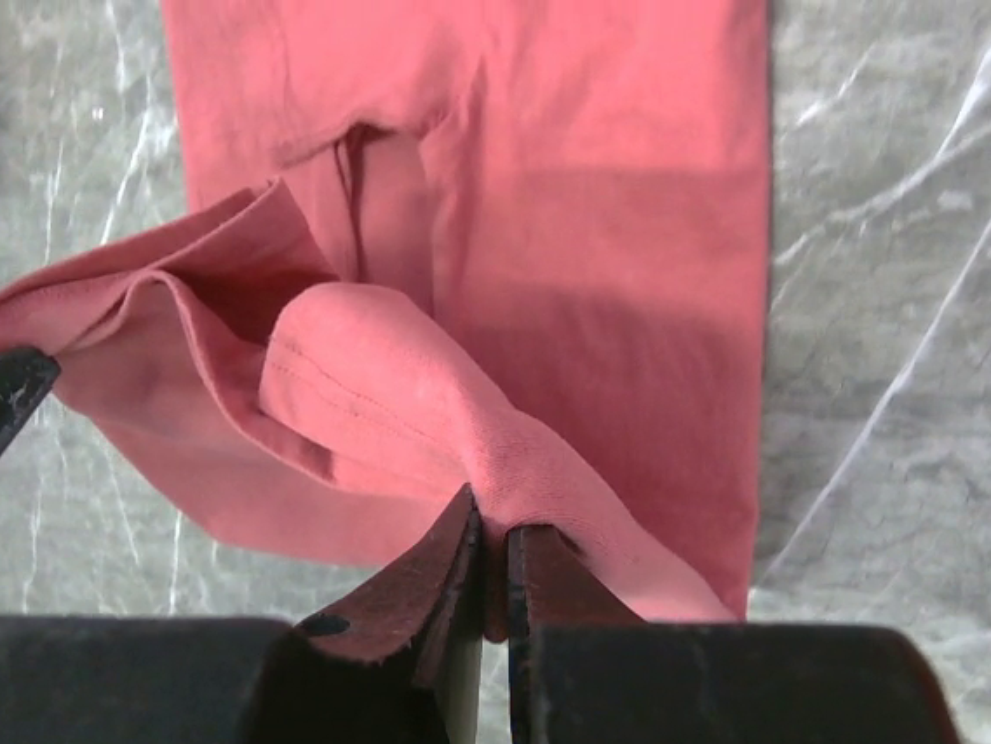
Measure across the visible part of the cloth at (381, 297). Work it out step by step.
Real size ≈ 24.1 cm
Edge pixels: (16, 284), (763, 311)
Size in the image = √((763 − 16)² + (311 − 284)²) = 747 px
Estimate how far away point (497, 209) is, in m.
0.262
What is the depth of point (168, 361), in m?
0.229
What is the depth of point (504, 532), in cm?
12.4
